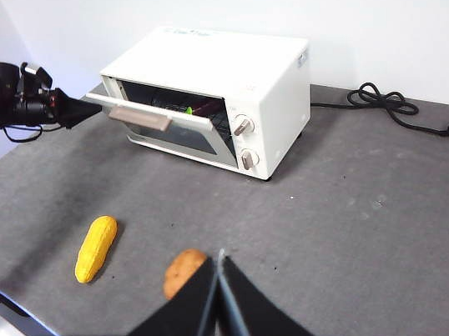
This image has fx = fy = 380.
how wide the corn at (102, 231) is? -> 0.043 meters
Work out how long the corn at (102, 231) is. -> 0.130 meters
